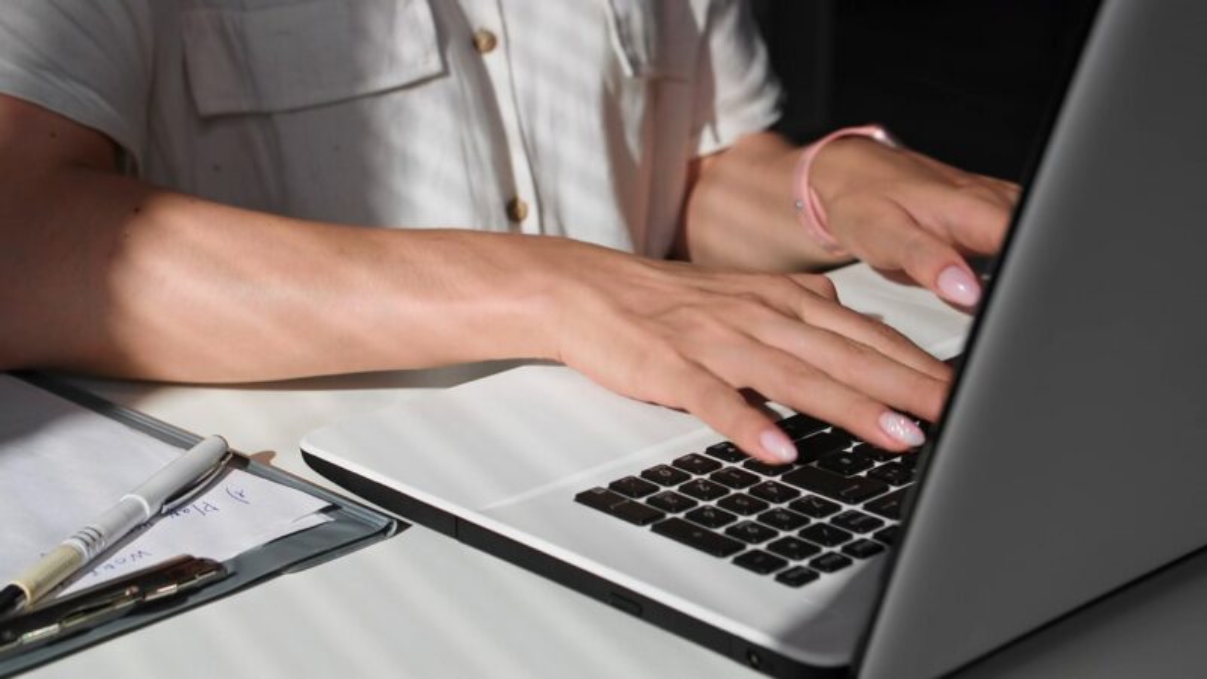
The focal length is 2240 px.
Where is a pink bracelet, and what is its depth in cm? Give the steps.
Location: (810, 196)
Opposite edges: (804, 231), (853, 127)
Span in pixels = √((853 − 804)² + (231 − 127)²) = 115 px
Real span ≈ 5.8 cm
Distance = focal length × real span / span in pixels = 2240 × 5.8 / 115 = 113.0 cm
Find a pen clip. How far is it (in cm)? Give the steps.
Location: (193, 486)
Opposite edges: (160, 513), (230, 457)
Span in pixels = √((230 − 160)² + (513 − 457)²) = 90 px
Real span ≈ 3.1 cm
Distance = focal length × real span / span in pixels = 2240 × 3.1 / 90 = 77.2 cm
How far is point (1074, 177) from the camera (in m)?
0.56
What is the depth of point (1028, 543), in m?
0.62
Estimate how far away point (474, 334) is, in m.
0.90
